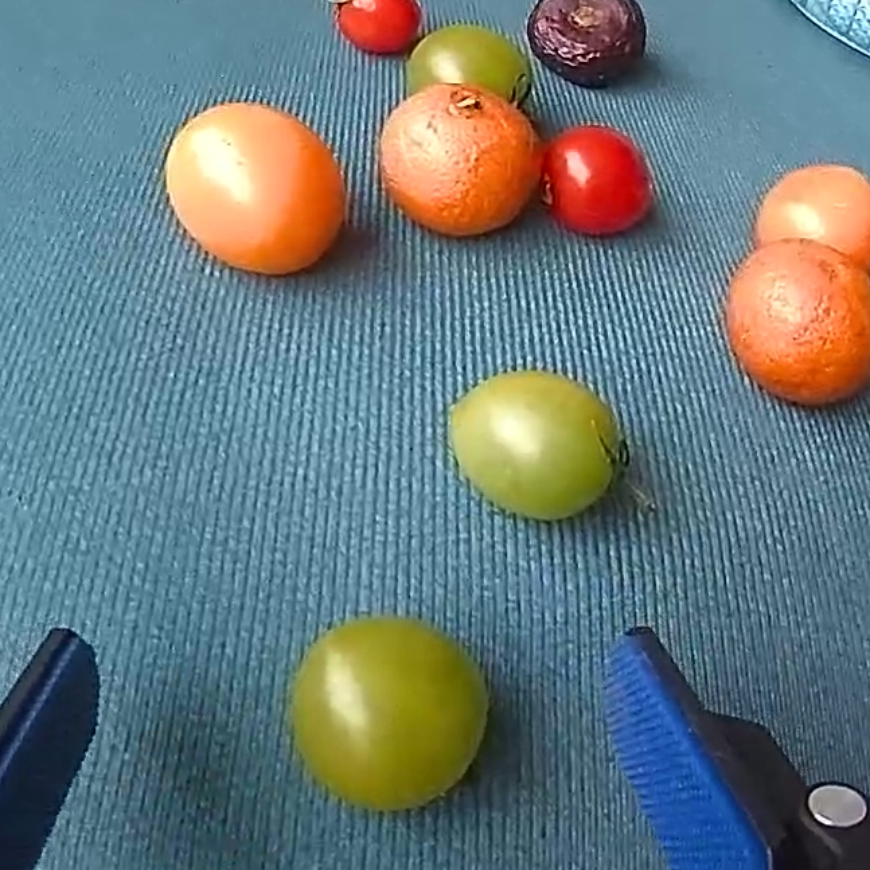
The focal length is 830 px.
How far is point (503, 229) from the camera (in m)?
0.207
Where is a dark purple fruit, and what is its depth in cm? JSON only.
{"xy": [586, 32], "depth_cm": 24.4}
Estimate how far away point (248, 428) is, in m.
0.168
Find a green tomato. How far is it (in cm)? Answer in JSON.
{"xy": [389, 712], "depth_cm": 11.1}
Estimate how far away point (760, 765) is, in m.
0.079
